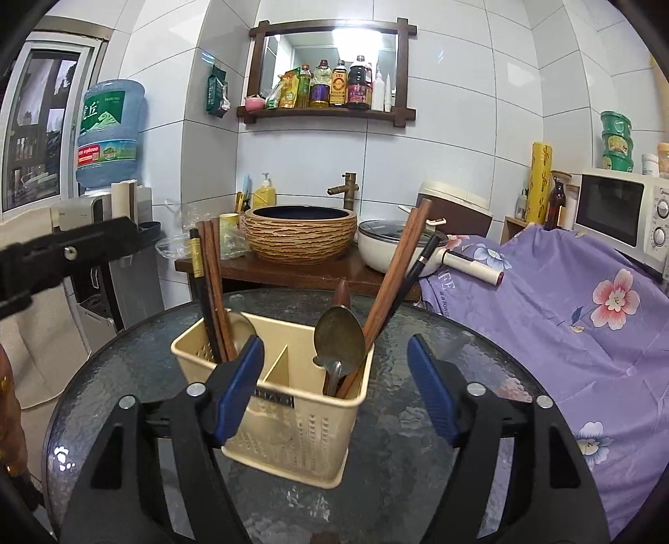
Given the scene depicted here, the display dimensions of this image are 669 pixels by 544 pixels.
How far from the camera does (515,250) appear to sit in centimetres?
77.8

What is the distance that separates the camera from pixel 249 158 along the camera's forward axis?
1.067m

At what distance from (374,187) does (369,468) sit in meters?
1.021

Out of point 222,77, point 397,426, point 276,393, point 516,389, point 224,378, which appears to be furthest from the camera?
point 222,77

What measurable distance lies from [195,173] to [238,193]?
275mm

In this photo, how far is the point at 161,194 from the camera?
75.0 cm

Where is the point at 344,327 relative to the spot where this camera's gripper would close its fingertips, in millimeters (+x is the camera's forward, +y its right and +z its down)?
(32, 5, 0)

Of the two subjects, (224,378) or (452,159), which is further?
(452,159)

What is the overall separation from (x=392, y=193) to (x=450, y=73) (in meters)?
0.658

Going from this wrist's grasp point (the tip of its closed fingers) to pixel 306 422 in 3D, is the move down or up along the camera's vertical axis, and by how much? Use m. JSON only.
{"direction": "down", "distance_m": 0.064}

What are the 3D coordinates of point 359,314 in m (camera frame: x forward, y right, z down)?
(0.538, 0.053, 0.094)

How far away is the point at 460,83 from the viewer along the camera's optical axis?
2.708 ft

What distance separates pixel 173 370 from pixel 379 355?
1.112 feet

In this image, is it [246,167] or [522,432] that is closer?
[522,432]

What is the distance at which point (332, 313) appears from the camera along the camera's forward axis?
0.529ft

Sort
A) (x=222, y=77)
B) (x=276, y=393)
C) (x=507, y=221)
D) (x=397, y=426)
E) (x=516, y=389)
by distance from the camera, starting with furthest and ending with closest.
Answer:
(x=507, y=221), (x=222, y=77), (x=516, y=389), (x=397, y=426), (x=276, y=393)

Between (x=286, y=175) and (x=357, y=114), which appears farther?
(x=286, y=175)

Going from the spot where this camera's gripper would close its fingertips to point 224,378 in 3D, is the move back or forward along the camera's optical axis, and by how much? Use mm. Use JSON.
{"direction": "back", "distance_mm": 45}

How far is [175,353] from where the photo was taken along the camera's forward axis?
0.154 meters

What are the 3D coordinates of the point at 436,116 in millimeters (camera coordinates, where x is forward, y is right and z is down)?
(907, 440, -660)

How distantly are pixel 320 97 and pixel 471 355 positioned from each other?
1.008 meters

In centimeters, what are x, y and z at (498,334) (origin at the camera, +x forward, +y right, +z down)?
(52.5, 40.4, 16.0)

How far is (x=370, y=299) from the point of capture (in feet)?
1.996

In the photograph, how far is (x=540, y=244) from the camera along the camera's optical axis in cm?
69.7

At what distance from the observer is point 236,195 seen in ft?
3.725

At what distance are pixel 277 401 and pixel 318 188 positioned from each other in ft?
3.398

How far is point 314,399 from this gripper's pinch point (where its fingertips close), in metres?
0.040
